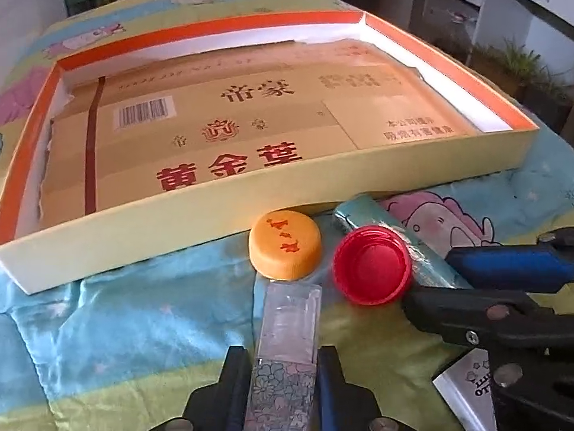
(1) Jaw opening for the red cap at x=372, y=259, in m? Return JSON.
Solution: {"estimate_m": 0.030}
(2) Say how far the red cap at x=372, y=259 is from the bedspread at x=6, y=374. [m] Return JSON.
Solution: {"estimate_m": 0.158}
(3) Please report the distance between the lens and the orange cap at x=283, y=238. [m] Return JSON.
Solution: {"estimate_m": 0.144}
